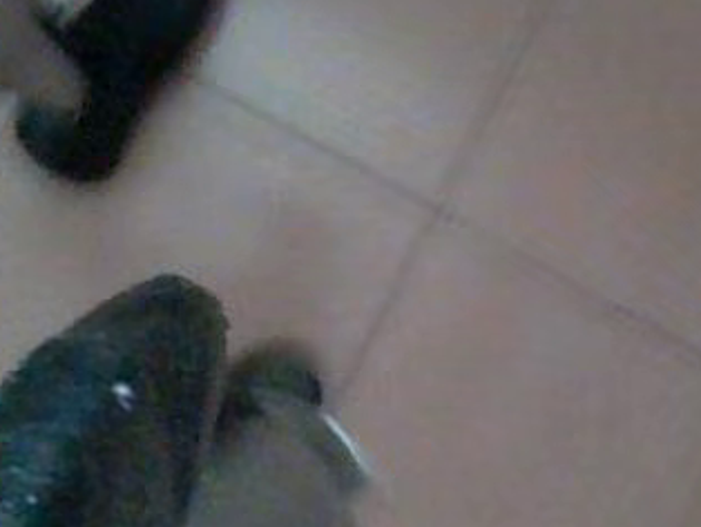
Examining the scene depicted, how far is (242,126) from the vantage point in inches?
26.16

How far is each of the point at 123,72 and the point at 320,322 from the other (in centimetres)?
22.2

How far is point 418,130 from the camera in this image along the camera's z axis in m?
0.67

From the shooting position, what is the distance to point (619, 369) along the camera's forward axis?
0.69 meters

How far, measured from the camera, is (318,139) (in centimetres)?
66.8

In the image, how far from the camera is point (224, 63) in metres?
0.66

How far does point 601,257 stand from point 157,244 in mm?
332

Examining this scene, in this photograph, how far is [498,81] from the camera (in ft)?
2.21

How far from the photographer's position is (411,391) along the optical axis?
681 mm

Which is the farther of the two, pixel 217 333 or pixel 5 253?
pixel 5 253

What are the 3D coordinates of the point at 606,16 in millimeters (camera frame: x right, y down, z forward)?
(195, -188, 673)

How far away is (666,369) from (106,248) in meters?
0.43

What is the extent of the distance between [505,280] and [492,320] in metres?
0.03

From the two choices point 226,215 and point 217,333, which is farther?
point 226,215

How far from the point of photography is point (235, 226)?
26.25 inches

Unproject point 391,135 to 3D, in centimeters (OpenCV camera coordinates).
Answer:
(3.2, -9.5, 67.2)

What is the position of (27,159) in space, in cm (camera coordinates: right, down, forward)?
(-22.5, -7.3, 65.7)

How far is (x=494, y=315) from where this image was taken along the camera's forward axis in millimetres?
682

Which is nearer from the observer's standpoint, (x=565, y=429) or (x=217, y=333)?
(x=217, y=333)

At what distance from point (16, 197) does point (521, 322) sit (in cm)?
37.6

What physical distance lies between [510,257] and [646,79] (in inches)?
6.78
